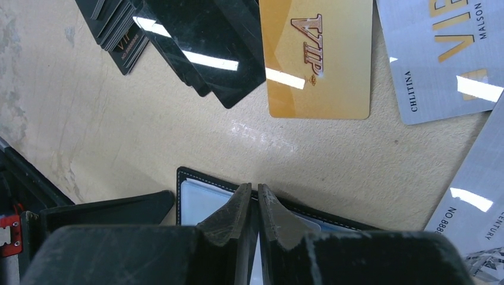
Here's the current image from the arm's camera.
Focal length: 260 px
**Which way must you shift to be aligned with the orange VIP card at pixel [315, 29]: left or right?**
right

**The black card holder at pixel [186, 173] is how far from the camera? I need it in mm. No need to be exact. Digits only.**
191

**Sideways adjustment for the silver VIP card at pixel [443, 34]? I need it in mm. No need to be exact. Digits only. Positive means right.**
77

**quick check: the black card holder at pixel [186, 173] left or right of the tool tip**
left

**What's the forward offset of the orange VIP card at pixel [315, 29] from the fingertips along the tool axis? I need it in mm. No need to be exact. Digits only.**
42

